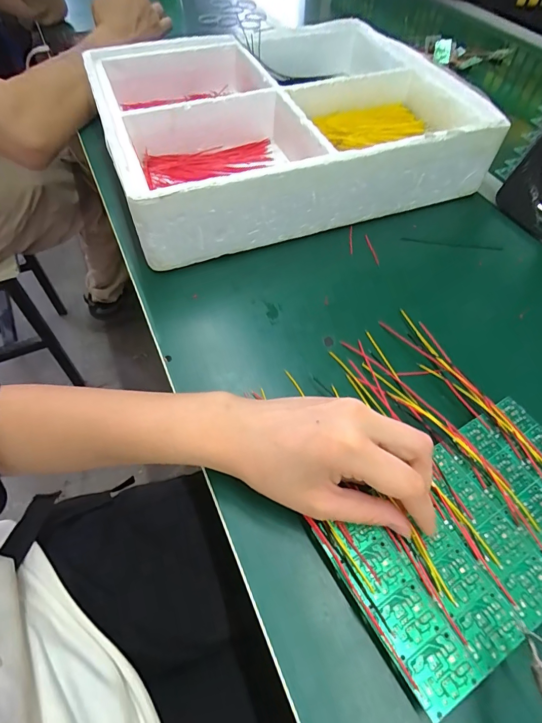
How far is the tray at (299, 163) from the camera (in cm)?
46.0
